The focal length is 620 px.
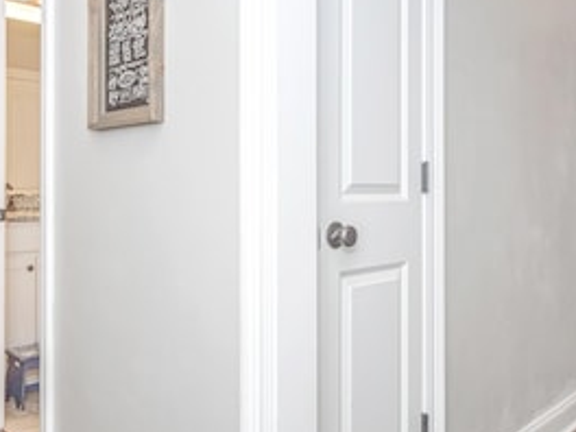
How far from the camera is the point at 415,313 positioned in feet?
5.96

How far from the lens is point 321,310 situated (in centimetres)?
151

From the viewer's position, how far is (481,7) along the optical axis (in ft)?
6.96

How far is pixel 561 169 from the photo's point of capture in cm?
268

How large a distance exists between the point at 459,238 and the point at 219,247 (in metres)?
0.98

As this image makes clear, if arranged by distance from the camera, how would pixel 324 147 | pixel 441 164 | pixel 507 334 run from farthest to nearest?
pixel 507 334 → pixel 441 164 → pixel 324 147

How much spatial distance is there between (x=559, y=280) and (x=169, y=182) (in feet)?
6.28

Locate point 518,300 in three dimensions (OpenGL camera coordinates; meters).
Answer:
(0.87, -0.31, -2.36)

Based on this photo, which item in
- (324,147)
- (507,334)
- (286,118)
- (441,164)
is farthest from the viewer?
(507,334)

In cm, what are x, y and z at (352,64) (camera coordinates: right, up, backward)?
(17, 40, -159)

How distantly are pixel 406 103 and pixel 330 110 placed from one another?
34cm

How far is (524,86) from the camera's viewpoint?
239 cm

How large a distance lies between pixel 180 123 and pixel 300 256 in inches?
17.1

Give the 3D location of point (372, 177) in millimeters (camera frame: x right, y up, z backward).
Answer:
(226, 105, -1663)

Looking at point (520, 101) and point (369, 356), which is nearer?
point (369, 356)

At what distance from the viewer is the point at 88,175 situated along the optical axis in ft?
5.96

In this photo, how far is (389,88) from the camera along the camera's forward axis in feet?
5.63

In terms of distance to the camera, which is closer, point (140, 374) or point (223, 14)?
point (223, 14)

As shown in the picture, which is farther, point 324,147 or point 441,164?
point 441,164

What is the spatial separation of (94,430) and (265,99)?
115cm

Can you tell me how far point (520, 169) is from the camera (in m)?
2.37

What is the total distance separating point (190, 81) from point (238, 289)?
49 cm

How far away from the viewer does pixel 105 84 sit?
1.69 meters
